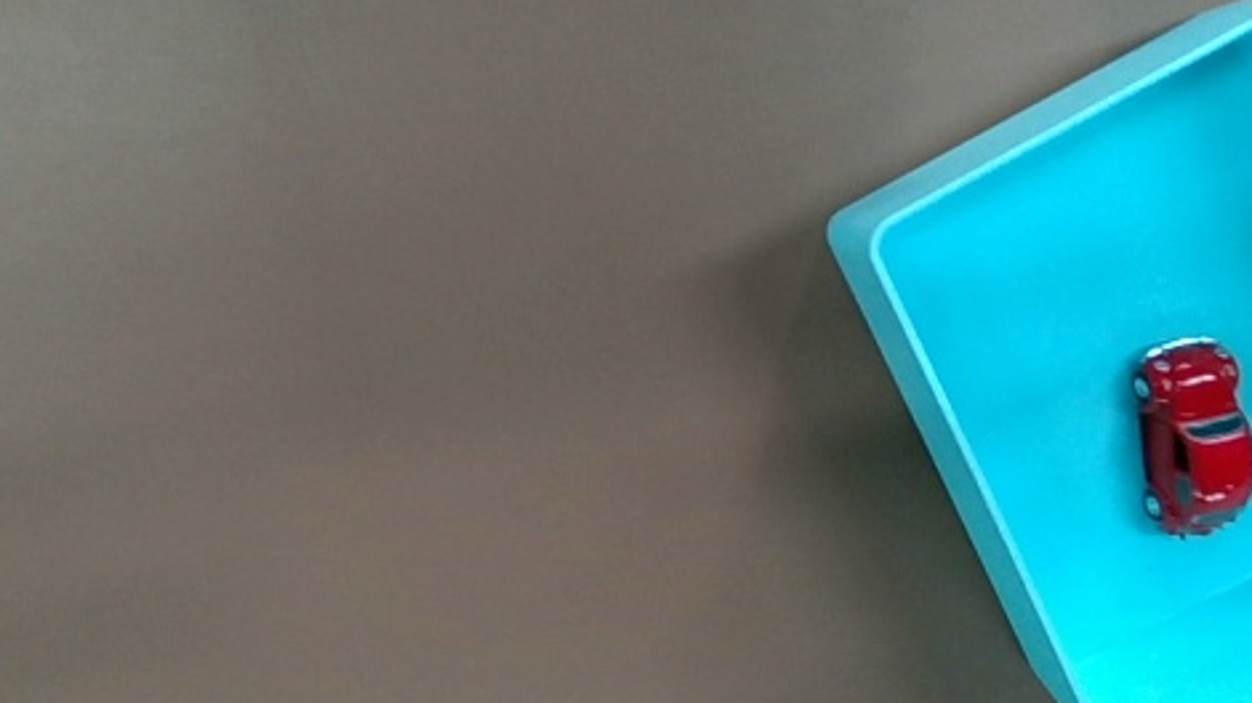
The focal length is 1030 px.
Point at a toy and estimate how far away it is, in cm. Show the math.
Pixel: (1197, 438)
Opposite edges: (1185, 339), (1204, 532)
Size in the image = sqrt((1204 - 1185)^2 + (532 - 339)^2) = 194 px
True size ≈ 10.4 cm
Distance = focal length * true size / size in the image = 1030 * 10.4 / 194 = 55.2 cm
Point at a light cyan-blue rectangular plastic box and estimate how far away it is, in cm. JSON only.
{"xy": [1186, 195], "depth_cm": 52.4}
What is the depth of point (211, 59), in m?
0.50
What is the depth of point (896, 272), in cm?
53.1
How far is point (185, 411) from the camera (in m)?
0.54
